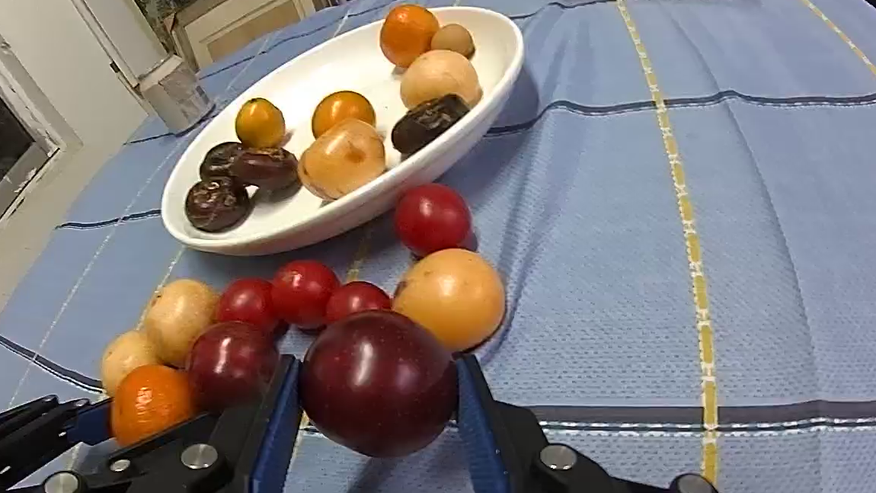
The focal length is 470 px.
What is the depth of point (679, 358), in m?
0.13
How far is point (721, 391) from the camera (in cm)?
11.1
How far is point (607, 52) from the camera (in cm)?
25.4
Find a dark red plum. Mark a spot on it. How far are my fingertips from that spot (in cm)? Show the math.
Where the fingertips would meet: at (379, 381), depth ≈ 12.9 cm
Dark red plum: at (380, 384), depth ≈ 10.5 cm
Forward = object depth - fingertip depth = 10.5 - 12.9 = -2.4 cm
Right of the fingertips ≈ 0.0 cm
Down from the fingertips ≈ -0.6 cm
Distance = √(forward² + right² + down²) = √((-2.4)² + 0.0² + (-0.6)²) = 2.5 cm
